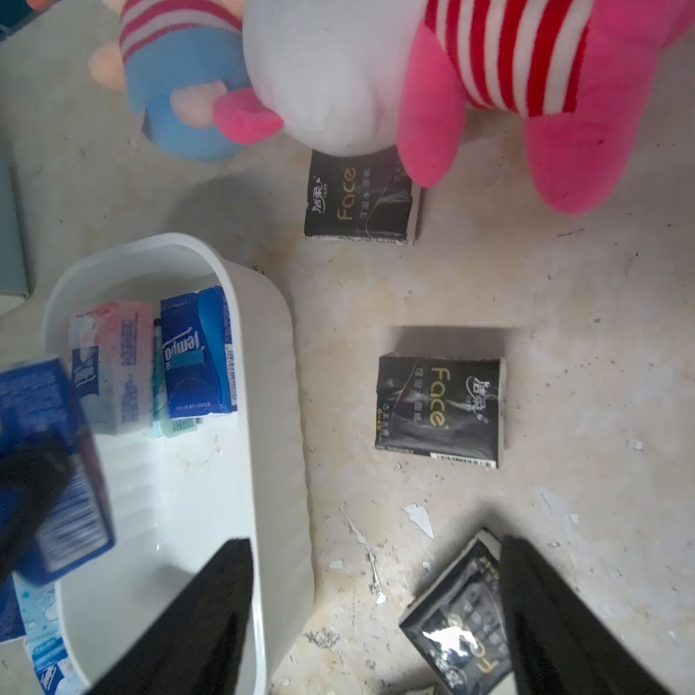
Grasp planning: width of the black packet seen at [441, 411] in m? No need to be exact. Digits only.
0.06
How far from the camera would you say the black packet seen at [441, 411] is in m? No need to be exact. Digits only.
0.18
